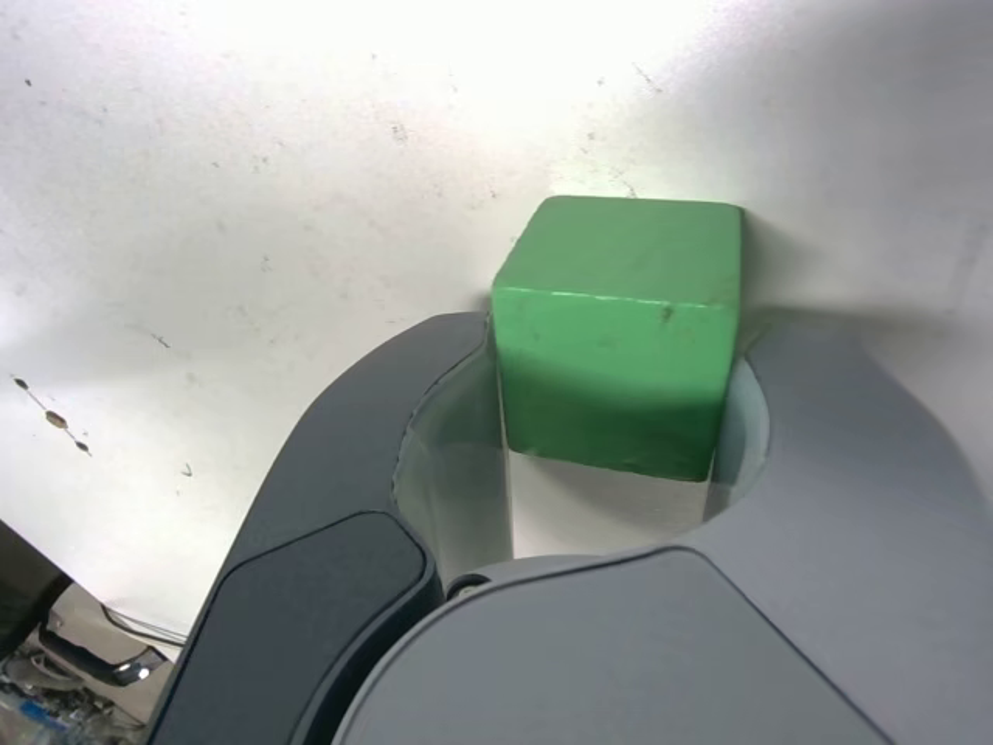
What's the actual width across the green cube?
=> approximately 1.6 inches
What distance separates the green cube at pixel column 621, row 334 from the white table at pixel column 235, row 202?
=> approximately 4.5 inches
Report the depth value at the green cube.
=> approximately 3.8 inches
